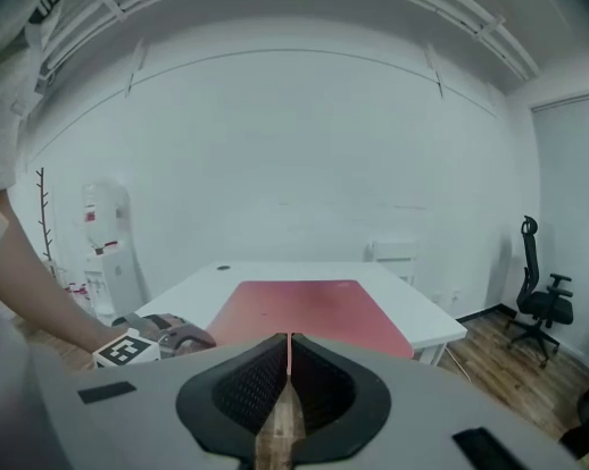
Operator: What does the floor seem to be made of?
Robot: Wood or wood-look planks.
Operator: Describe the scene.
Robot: A wide-angle view shows a bright, mostly bare room with white walls, with dark gripper jaws at the bottom edge. A white table stands in the middle, and a person's arm reaches in from the left near a device with a black-and-white square marker. A water dispenser is on the left and a black chair is on the right.
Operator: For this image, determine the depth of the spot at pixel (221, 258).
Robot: 1020 millimetres.
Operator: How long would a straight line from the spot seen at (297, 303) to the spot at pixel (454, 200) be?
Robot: 1366 millimetres.
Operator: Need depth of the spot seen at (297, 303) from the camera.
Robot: 461 millimetres.
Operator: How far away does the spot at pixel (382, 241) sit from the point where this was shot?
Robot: 995 millimetres.
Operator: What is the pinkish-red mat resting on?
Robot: The pinkish-red mat is on the white table.
